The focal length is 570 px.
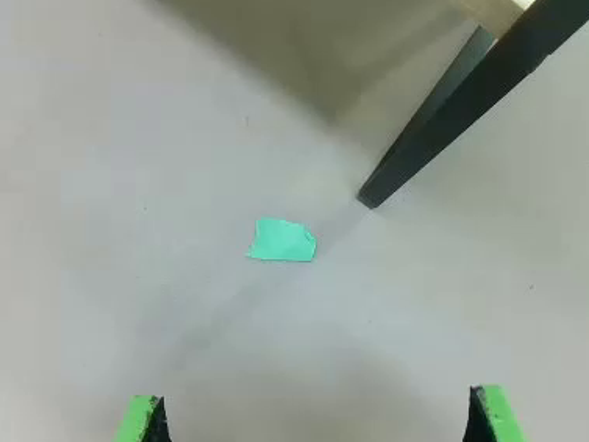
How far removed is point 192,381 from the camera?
0.800 ft

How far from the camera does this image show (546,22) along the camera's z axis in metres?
0.11

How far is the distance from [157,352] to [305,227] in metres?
0.09

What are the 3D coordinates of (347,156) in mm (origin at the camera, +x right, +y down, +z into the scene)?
(26, -31, 273)

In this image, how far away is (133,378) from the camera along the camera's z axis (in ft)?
0.79

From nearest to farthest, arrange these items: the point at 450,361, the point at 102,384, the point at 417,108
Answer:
the point at 102,384
the point at 450,361
the point at 417,108

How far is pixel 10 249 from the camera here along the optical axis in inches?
9.56

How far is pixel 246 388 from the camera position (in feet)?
0.81

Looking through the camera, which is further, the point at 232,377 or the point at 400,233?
the point at 400,233

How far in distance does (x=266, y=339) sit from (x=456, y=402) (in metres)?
0.10

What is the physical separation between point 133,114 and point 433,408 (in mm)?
203

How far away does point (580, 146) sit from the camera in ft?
0.96

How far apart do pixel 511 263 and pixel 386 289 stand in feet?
0.23

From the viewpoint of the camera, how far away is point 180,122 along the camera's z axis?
265 mm

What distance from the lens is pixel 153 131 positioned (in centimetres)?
26.2

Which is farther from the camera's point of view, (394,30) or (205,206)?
(394,30)

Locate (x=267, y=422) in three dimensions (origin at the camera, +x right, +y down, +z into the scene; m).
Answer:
(-0.012, 0.091, 0.245)

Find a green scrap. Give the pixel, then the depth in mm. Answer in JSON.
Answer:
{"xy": [282, 241], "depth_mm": 260}
